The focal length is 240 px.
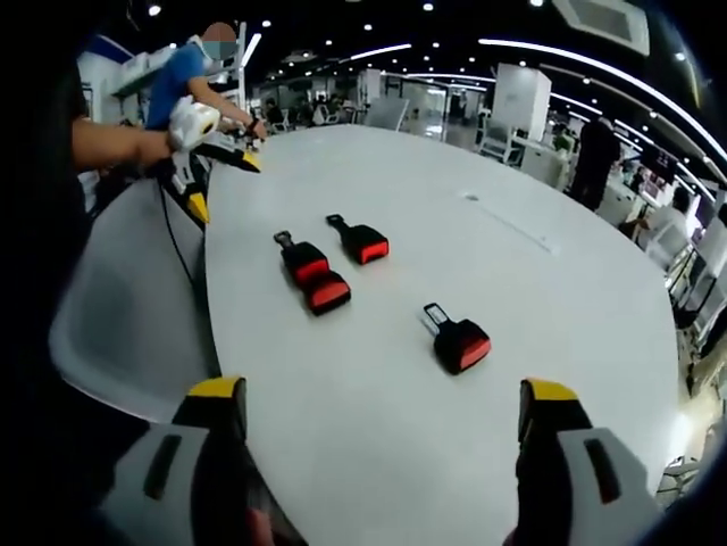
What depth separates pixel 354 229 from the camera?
0.375 meters

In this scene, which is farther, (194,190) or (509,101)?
(509,101)

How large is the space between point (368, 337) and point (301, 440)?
0.134 m

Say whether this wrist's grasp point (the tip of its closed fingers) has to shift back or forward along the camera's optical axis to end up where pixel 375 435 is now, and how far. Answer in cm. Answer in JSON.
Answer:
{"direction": "forward", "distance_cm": 5.5}

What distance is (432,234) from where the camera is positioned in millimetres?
418

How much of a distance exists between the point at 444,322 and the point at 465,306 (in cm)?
6.0

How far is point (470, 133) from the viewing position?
428.8 centimetres

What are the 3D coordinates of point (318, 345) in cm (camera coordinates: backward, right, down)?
(-25.0, -5.8, 7.5)

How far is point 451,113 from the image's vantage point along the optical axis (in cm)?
453.1

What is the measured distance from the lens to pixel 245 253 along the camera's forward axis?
36.9 cm

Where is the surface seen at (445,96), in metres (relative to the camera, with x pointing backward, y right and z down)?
(-4.498, 1.833, -4.456)

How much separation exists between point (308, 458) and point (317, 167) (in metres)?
0.764

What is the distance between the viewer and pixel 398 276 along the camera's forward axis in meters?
0.334

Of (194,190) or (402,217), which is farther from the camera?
(402,217)

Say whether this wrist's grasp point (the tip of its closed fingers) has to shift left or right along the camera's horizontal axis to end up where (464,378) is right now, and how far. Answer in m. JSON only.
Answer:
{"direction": "right", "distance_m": 0.093}

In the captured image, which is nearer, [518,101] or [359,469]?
[359,469]

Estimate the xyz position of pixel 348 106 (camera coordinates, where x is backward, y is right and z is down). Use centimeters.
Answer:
(-445.8, -53.7, -386.9)

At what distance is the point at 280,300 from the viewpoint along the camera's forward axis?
11.58 inches

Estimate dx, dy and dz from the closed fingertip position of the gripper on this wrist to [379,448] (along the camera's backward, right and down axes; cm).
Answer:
(-4.6, 0.3, 8.9)

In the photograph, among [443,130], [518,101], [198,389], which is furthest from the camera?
[443,130]

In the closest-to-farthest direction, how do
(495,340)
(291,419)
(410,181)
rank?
(291,419), (495,340), (410,181)

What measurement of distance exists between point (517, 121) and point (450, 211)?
4.392 metres

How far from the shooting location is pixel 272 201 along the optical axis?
0.518m

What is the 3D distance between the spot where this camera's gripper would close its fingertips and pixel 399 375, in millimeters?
110

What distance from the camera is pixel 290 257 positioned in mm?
317

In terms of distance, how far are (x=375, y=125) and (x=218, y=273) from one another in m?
1.686

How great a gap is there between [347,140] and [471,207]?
2.844ft
